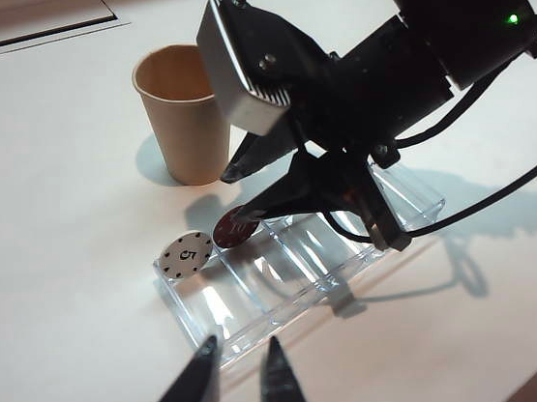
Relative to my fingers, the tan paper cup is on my left.
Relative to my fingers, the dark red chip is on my left.
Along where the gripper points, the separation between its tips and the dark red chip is 184 mm.
